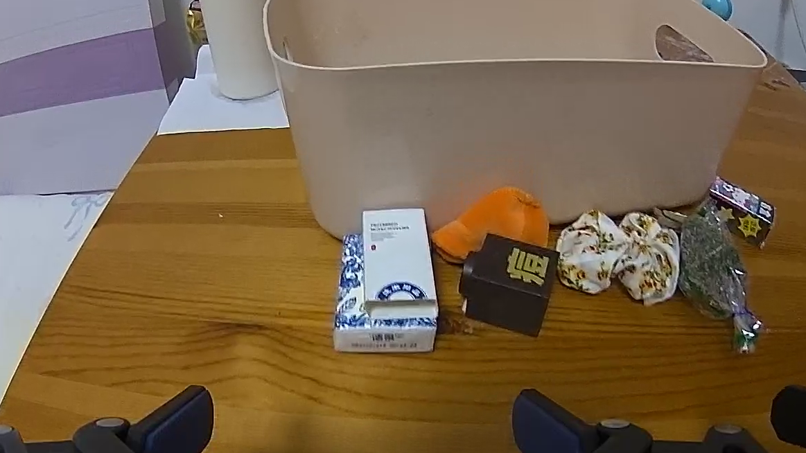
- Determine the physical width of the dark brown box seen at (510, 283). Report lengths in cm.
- Looks like 4.3 centimetres.
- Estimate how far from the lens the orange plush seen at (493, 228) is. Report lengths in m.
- Depth: 0.254 metres.
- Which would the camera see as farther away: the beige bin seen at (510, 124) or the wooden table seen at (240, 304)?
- The wooden table is the more distant one.
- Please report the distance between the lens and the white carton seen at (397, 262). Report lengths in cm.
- Somewhere near 23.7 centimetres.
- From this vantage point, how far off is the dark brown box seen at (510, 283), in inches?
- Somewhere near 9.2 inches.
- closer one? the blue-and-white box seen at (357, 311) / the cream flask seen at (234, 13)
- Pretty sure it's the blue-and-white box.
